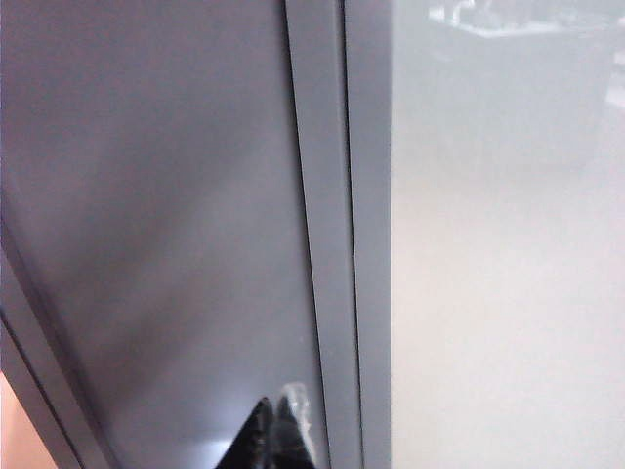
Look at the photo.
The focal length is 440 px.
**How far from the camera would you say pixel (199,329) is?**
Approx. 345 mm.

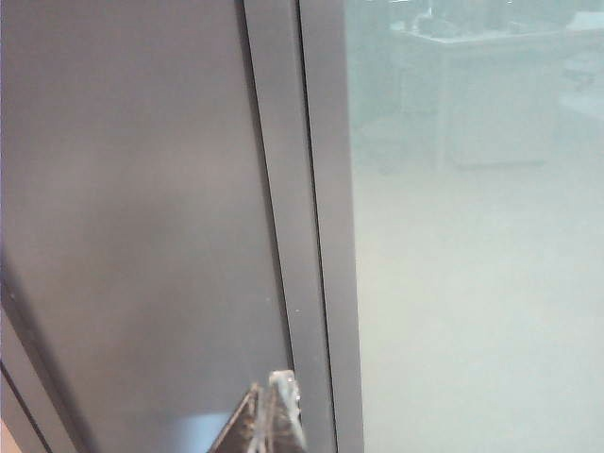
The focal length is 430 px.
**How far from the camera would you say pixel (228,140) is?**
Approx. 277 mm.

